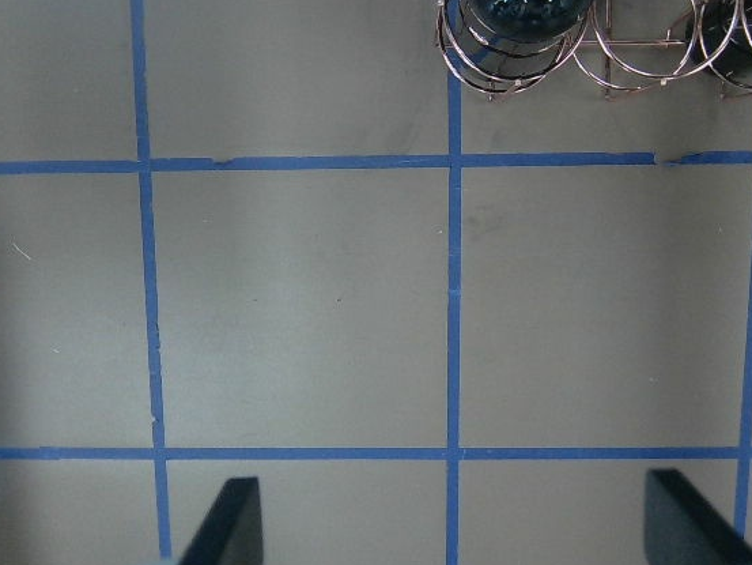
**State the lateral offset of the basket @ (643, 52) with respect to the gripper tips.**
17 cm right.

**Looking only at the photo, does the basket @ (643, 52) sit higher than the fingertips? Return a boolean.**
True.

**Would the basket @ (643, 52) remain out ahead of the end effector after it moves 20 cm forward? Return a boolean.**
True

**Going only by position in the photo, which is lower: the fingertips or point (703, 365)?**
In the photo, the fingertips appear lower than point (703, 365).

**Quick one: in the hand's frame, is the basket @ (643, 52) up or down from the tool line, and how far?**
Roughly 18 cm up.

